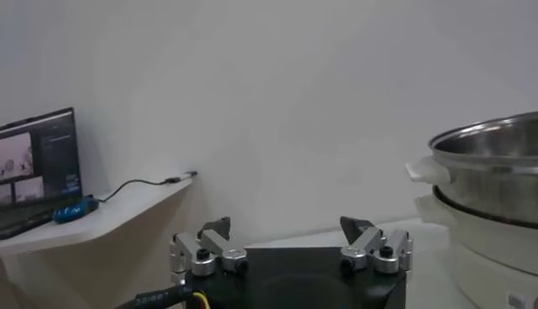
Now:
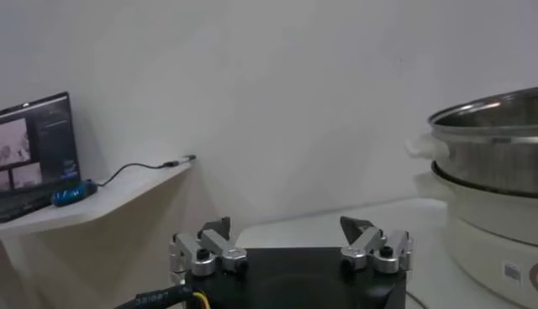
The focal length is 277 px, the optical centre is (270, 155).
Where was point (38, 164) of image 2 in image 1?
[40, 178]
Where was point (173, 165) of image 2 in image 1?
[175, 182]
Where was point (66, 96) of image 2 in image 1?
[71, 112]
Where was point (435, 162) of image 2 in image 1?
[436, 186]
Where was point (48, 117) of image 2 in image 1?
[52, 132]
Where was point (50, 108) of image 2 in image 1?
[54, 123]
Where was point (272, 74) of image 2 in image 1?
[275, 93]
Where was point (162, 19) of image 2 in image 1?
[168, 38]
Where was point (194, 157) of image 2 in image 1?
[196, 173]
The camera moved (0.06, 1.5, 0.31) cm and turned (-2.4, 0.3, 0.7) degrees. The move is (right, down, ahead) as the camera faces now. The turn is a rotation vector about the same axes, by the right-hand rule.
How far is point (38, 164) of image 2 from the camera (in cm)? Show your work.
In image 1: (40, 178)
Lens distortion: small
Without the rotation = (40, 178) rotated by (2.4, -0.3, -0.7) degrees = (38, 169)
Shift in y = 169 - 164 = 5 px, too small to triangulate
Depth ≈ 75.2 cm
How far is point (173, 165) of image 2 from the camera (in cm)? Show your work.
In image 1: (175, 182)
Lens distortion: small
Without the rotation = (175, 182) rotated by (2.4, -0.3, -0.7) degrees = (174, 172)
Shift in y = 172 - 165 = 7 px, too small to triangulate
Depth ≈ 67.3 cm
